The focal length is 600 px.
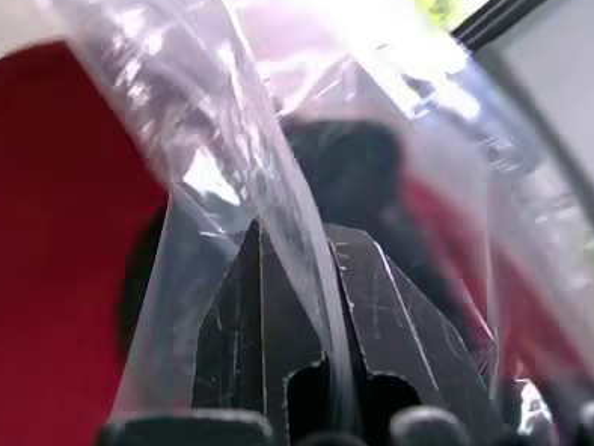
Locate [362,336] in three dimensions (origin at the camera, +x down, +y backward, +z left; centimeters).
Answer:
(1.3, -6.9, -0.8)

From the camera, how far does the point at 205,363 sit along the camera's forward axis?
69 mm

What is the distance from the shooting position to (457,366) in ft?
0.22

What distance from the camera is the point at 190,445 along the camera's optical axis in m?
0.06

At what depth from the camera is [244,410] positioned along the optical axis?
0.07 metres

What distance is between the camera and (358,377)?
6.7 cm

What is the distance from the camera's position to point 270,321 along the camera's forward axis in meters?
0.07

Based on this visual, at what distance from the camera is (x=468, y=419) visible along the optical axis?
0.219 ft

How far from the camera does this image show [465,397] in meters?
0.07

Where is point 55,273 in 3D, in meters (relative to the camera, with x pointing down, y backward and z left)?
(0.016, -0.190, 0.078)

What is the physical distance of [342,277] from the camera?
3.05 inches

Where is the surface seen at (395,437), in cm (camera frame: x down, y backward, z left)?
(2.1, -6.1, -1.0)

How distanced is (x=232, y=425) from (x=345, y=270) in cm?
2.6
